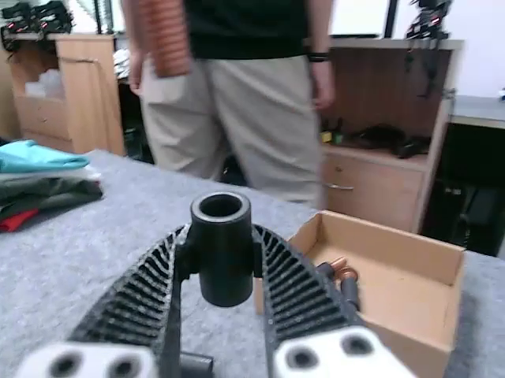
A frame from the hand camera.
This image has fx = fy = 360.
I'd like to know the width of the sleeve. Answer in millimeters. Just the number. 20
how long the sleeve is (millimeters)? Just the number. 42
What's the distance to the sleeve from the camera position (millimeters)? Just the number. 116
